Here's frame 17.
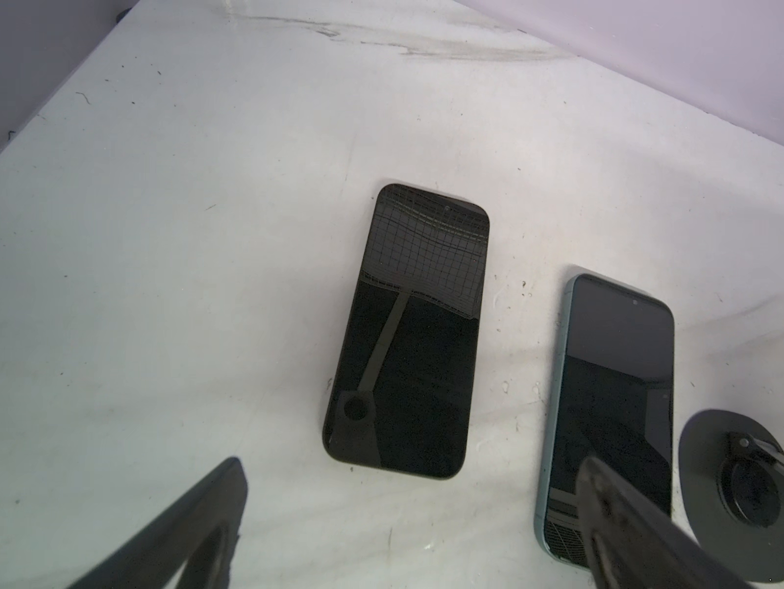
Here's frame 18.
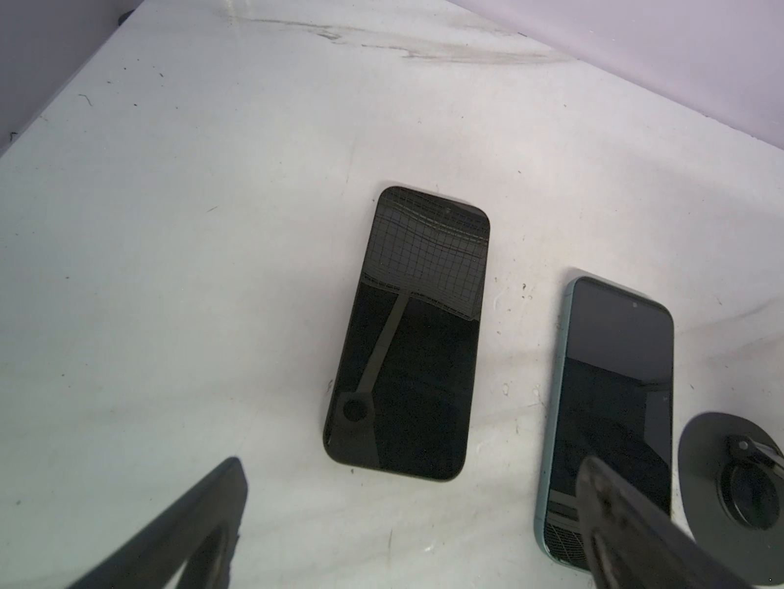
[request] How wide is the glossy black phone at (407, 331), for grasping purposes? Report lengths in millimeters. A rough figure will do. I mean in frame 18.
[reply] 73 mm.
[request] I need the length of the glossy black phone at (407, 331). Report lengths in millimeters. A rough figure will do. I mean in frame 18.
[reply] 150 mm.
